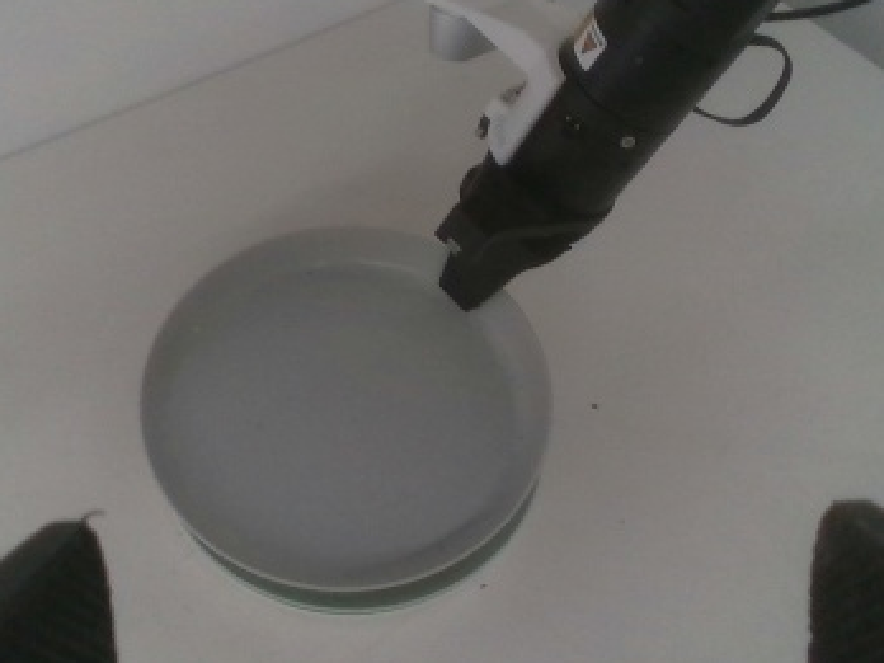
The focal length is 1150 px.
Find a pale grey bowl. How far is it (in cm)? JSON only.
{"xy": [334, 405], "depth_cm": 57.5}
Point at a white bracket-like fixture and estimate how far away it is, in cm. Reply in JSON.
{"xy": [496, 21], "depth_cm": 46.6}
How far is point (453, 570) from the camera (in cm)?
53.6
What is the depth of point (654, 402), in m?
0.610
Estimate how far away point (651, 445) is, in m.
0.594
